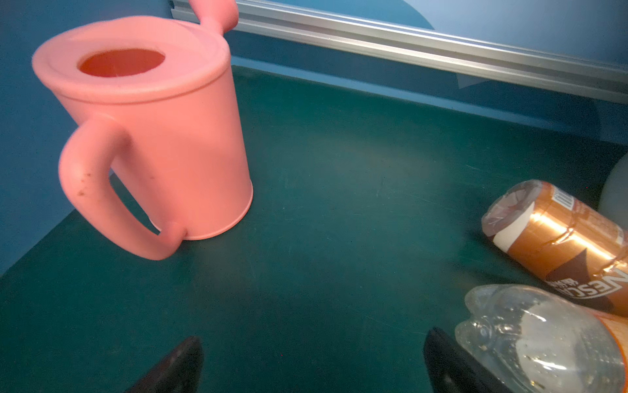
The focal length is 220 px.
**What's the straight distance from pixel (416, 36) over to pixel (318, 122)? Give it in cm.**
~15.7 centimeters

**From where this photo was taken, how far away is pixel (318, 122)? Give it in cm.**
Its depth is about 30.3 centimeters.

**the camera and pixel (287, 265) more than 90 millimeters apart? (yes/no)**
Yes.

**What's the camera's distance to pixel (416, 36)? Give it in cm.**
The camera is 27.8 centimeters from pixel (416, 36).

